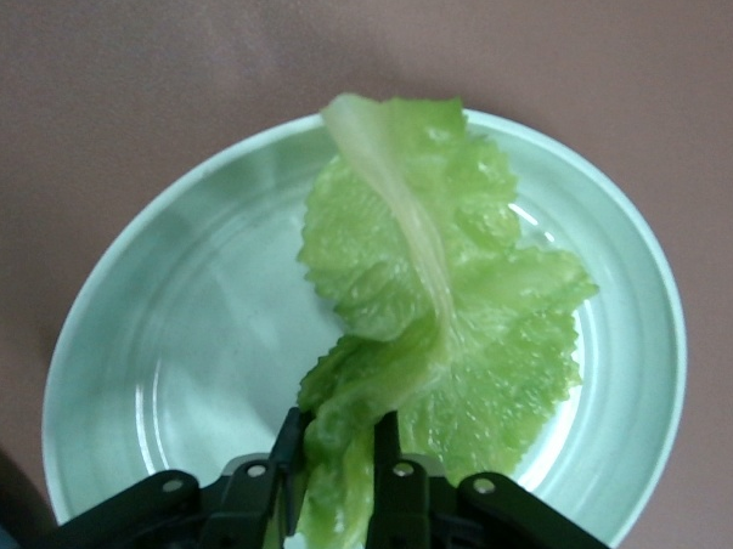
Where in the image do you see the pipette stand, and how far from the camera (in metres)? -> Not visible.
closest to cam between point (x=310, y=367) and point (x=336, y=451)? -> point (x=336, y=451)
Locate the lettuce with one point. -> (x=452, y=294)
